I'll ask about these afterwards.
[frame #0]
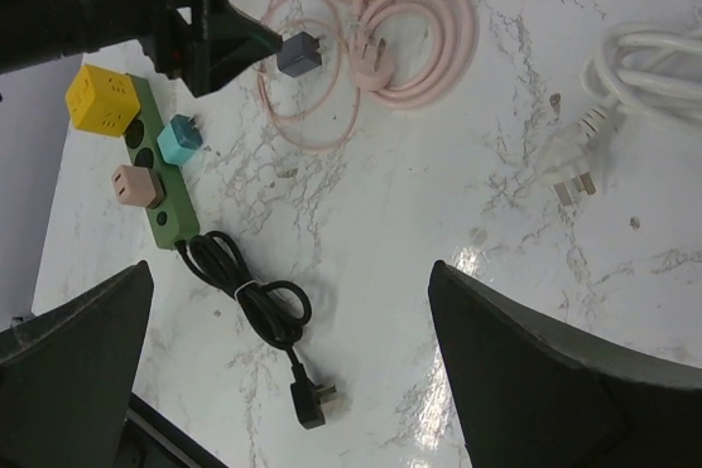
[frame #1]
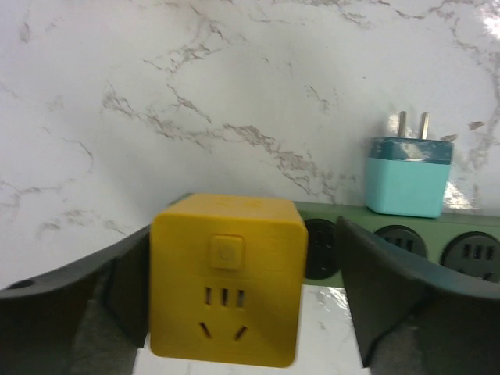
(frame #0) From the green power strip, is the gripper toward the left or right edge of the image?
Right.
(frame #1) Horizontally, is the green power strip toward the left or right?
Right.
